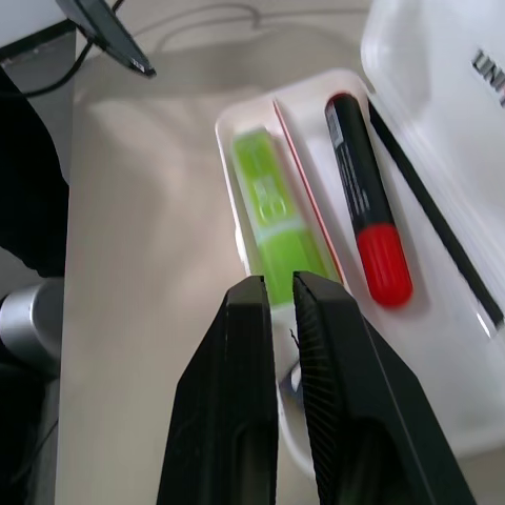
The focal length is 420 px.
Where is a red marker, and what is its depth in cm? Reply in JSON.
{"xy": [379, 242], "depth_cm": 16.0}
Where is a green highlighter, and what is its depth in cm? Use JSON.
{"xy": [287, 247], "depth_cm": 16.9}
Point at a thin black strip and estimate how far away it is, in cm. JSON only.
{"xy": [451, 244], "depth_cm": 16.1}
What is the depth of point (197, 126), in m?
0.252
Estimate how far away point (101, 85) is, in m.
0.309
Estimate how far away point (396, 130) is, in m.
0.189
